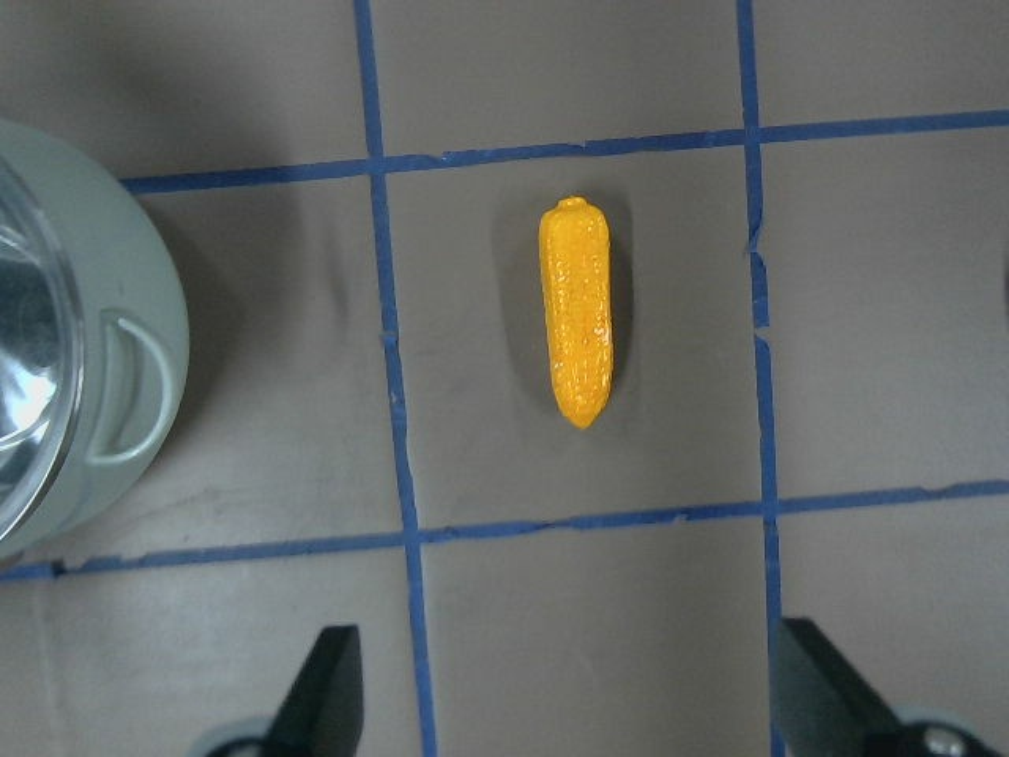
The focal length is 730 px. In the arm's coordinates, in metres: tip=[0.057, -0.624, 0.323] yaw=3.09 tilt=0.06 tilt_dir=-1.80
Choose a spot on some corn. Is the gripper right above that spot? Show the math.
Corn: at (573, 229)
Where the gripper would land: (523, 451)
Gap right in the image ≈ 0.031 m
Gap up in the image ≈ 0.136 m
Image right, in the arm's axes = (cos(yaw), sin(yaw)) = (cos(3.09), sin(3.09)) = (-0.999, 0.052)
Image up, in the arm's axes = (-sin(yaw), cos(yaw)) = (-0.052, -0.999)
Move = gap right × image right + gap up × image up = 0.031 × (-0.999, 0.052) + 0.136 × (-0.052, -0.999) = (-0.038, -0.134) m
Target = tip + move = (0.057, -0.624) + (-0.038, -0.134) = (0.019, -0.758) m
Length of the move = √((-0.038)² + (-0.134)²) = 0.139 m
Lined up (within 0.02 m)? 0.139 ≥ 0.02, so no
